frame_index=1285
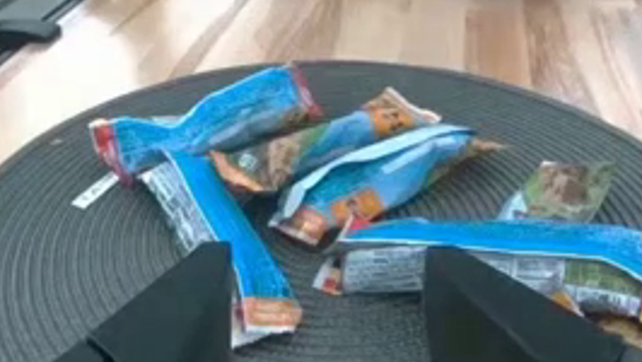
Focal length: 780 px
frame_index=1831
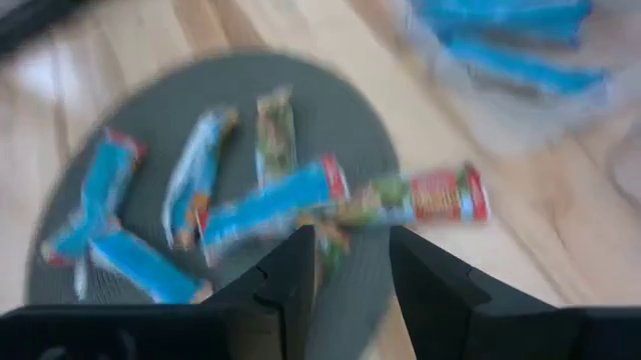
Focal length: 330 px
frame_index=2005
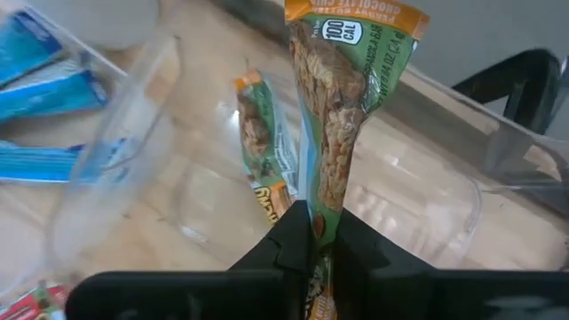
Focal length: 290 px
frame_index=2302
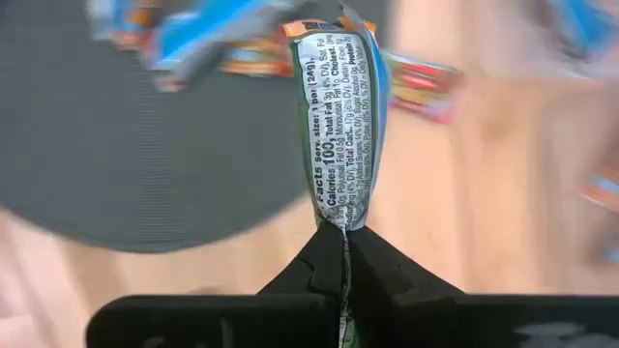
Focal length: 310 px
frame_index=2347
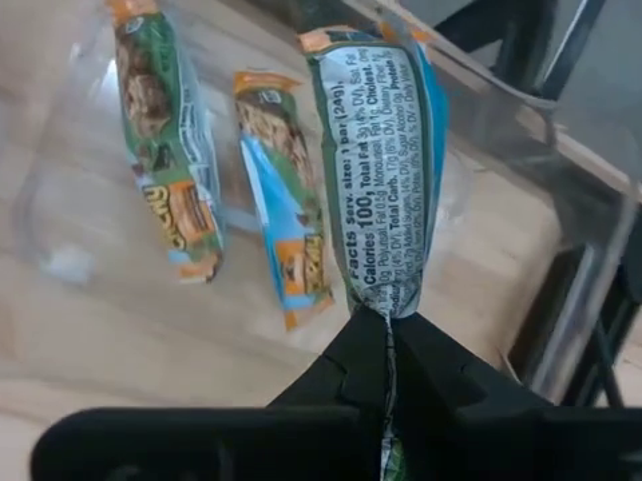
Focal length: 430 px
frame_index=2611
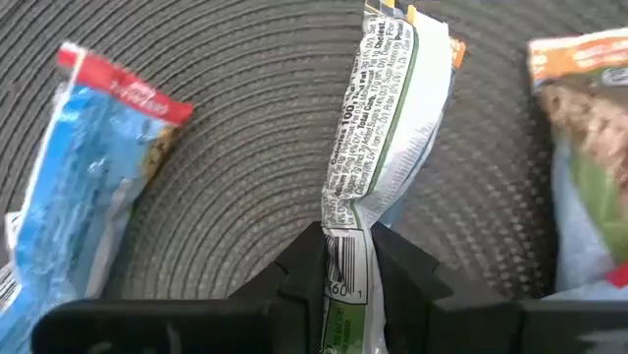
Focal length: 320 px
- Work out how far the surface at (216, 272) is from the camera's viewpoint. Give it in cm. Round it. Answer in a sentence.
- The estimated depth of the surface at (216, 272) from the camera is 12 cm.
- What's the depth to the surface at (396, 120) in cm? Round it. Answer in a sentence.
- The estimated depth of the surface at (396, 120) from the camera is 10 cm.
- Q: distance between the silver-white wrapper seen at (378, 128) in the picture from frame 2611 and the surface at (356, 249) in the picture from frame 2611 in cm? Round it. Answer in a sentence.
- The straight-line distance between the silver-white wrapper seen at (378, 128) in the picture from frame 2611 and the surface at (356, 249) in the picture from frame 2611 is 4 cm.
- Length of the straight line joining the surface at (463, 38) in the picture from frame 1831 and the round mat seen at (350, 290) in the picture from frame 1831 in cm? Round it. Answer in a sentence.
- The surface at (463, 38) in the picture from frame 1831 and the round mat seen at (350, 290) in the picture from frame 1831 are 23 cm apart.
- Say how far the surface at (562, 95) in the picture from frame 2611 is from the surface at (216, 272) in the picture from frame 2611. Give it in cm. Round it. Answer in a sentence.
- In the real scene, the surface at (562, 95) in the picture from frame 2611 and the surface at (216, 272) in the picture from frame 2611 are separated by 14 cm, point to point.
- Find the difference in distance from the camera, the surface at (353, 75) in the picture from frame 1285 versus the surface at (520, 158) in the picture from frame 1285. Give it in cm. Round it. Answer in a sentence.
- Along the optical axis, the surface at (353, 75) in the picture from frame 1285 is offset behind the surface at (520, 158) in the picture from frame 1285 by 11 cm.
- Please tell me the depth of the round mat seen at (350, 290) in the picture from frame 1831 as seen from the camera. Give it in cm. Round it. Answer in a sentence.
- The distance from the camera to the round mat seen at (350, 290) in the picture from frame 1831 is 24 cm.
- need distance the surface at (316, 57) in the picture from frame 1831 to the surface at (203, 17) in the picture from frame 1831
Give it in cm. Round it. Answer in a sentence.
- The distance separating the surface at (316, 57) in the picture from frame 1831 and the surface at (203, 17) in the picture from frame 1831 is roughly 19 cm.
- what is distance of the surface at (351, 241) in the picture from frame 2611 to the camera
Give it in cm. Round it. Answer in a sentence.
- The camera sees the surface at (351, 241) in the picture from frame 2611 at a depth of 9 cm.
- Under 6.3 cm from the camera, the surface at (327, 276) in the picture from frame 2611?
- no
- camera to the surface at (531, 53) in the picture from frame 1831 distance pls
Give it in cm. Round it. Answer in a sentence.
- The surface at (531, 53) in the picture from frame 1831 sits 27 cm from the camera.
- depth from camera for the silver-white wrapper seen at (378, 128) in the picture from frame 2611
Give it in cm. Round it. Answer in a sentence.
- The camera's distance to the silver-white wrapper seen at (378, 128) in the picture from frame 2611 comes out to 10 cm.
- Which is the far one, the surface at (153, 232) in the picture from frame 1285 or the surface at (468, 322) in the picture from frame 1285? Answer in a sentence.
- Between the surface at (468, 322) in the picture from frame 1285 and the surface at (153, 232) in the picture from frame 1285, the one that lies farther from the camera is the surface at (153, 232) in the picture from frame 1285.
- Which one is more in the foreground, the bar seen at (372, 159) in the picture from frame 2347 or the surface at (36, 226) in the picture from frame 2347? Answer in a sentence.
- Of the bar seen at (372, 159) in the picture from frame 2347 and the surface at (36, 226) in the picture from frame 2347, the one in front from the camera's view is the bar seen at (372, 159) in the picture from frame 2347.
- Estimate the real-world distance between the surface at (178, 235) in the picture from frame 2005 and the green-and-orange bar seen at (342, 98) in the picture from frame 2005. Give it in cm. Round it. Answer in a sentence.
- The distance from the surface at (178, 235) in the picture from frame 2005 to the green-and-orange bar seen at (342, 98) in the picture from frame 2005 is 19 cm.
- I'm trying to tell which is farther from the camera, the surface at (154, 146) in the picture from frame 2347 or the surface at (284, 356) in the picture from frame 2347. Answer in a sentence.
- Out of the surface at (154, 146) in the picture from frame 2347 and the surface at (284, 356) in the picture from frame 2347, the one further from the camera is the surface at (284, 356) in the picture from frame 2347.
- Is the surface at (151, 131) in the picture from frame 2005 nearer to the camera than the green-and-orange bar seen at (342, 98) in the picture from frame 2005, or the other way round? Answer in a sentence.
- Of the green-and-orange bar seen at (342, 98) in the picture from frame 2005 and the surface at (151, 131) in the picture from frame 2005, the one in front from the camera's view is the green-and-orange bar seen at (342, 98) in the picture from frame 2005.
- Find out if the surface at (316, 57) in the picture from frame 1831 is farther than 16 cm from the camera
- yes
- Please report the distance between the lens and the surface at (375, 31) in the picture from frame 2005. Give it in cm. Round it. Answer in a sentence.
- The depth at the surface at (375, 31) in the picture from frame 2005 is 8 cm.
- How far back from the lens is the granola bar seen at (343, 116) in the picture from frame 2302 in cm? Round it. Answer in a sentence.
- The photo places the granola bar seen at (343, 116) in the picture from frame 2302 at a depth of 10 cm.
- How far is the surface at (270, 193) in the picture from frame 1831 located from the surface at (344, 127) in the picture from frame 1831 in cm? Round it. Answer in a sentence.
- The direct distance between the surface at (270, 193) in the picture from frame 1831 and the surface at (344, 127) in the picture from frame 1831 works out to 9 cm.
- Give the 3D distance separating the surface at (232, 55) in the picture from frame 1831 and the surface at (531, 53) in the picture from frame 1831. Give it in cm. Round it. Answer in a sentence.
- From the surface at (232, 55) in the picture from frame 1831 to the surface at (531, 53) in the picture from frame 1831 it is 30 cm.
